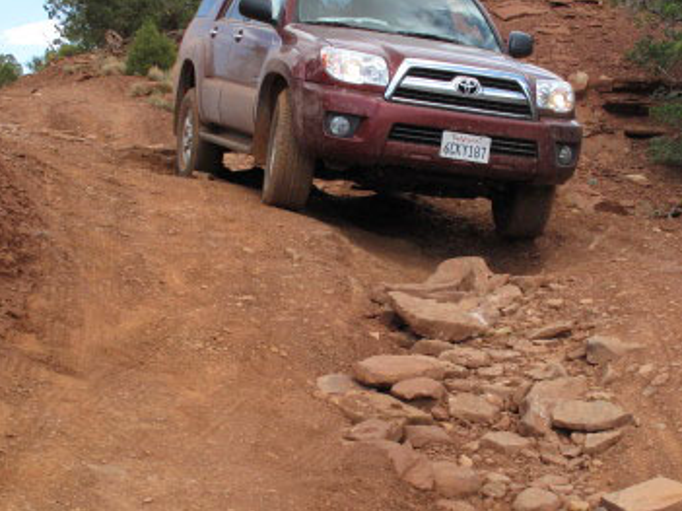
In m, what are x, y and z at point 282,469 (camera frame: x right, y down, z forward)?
(-0.23, 0.84, 4.71)

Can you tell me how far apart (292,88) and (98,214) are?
157 cm

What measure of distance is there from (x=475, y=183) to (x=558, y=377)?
2653 mm

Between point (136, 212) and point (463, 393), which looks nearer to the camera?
point (463, 393)

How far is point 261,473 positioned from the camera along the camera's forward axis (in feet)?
15.2

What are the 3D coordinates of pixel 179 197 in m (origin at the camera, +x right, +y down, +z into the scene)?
(-1.11, -0.40, 8.26)

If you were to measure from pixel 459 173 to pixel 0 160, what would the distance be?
2.92m

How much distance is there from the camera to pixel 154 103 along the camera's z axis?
19780mm

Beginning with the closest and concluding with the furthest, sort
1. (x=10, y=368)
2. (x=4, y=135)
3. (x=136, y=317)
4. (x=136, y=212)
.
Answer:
(x=10, y=368) → (x=136, y=317) → (x=136, y=212) → (x=4, y=135)

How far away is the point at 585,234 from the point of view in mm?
9155

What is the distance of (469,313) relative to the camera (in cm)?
672

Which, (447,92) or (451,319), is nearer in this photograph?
(451,319)

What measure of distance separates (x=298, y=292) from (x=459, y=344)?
95 cm

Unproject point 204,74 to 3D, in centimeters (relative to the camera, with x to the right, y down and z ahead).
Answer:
(-115, -153, 1016)

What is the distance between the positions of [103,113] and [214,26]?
28.2 ft

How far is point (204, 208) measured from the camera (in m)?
7.95

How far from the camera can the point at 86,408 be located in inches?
195

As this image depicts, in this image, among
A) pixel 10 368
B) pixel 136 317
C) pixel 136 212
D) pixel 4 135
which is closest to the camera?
pixel 10 368

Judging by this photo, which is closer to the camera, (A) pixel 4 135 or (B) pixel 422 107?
(B) pixel 422 107

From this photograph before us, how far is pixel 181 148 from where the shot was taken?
35.4ft

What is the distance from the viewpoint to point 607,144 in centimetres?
1488

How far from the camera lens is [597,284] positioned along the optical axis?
7.30 meters

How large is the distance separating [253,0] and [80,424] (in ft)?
14.6
